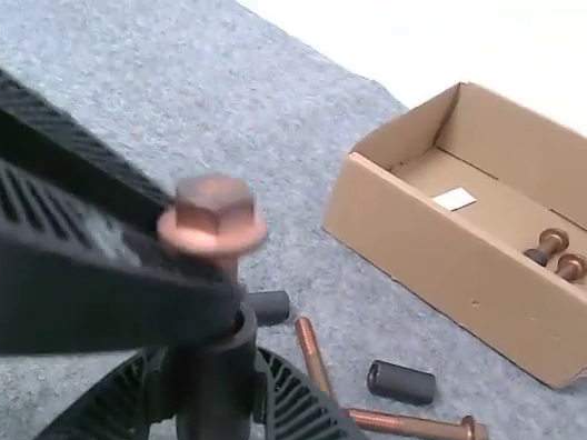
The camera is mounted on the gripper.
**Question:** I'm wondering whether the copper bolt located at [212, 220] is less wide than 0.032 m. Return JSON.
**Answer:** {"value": true}

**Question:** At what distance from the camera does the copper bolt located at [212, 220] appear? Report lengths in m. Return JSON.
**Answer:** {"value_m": 0.093}

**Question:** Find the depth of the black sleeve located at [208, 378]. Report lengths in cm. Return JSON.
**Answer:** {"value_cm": 11.5}

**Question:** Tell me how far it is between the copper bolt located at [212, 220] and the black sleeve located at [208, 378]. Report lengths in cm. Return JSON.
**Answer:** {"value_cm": 4.0}

